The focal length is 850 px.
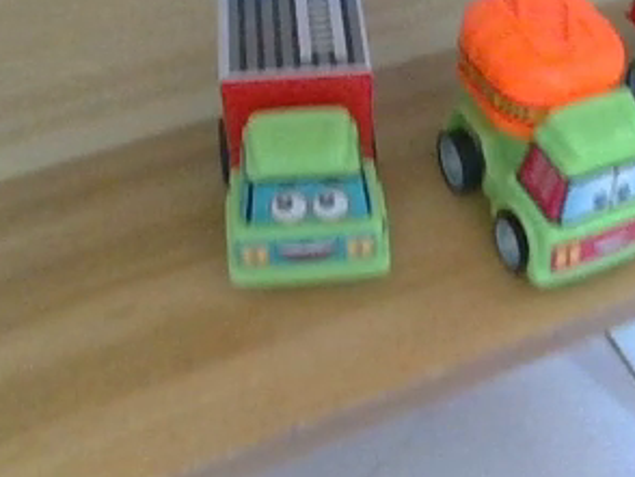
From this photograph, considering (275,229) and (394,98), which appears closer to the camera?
(275,229)

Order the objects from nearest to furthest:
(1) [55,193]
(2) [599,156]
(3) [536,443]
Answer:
(2) [599,156] → (1) [55,193] → (3) [536,443]

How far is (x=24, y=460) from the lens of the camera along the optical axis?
0.465 ft

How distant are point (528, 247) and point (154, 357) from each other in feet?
0.233

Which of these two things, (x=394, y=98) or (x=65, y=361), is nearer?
(x=65, y=361)

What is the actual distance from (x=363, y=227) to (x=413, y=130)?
0.043 metres

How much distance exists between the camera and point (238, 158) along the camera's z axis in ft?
0.519

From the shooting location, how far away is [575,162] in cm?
14.4

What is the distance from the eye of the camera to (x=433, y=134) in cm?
18.7

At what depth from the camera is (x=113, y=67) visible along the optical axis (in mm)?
204

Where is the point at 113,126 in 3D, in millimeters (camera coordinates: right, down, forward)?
(-44, -24, 192)

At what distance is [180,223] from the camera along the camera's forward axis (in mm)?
173

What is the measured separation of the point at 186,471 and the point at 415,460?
18.4 centimetres

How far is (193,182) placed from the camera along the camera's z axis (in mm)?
180

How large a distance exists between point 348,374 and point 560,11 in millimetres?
76

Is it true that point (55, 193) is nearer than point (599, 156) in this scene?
No

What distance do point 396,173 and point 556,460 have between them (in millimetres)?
176

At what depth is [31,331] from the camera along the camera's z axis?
0.520ft

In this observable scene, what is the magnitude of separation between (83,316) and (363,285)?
0.173 feet

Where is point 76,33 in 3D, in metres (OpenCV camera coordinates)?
(-0.057, -0.048, 0.212)

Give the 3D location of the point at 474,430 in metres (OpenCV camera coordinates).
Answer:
(0.060, 0.073, 0.316)

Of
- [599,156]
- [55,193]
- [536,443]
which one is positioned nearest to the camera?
[599,156]

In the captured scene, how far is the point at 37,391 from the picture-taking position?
0.150 m
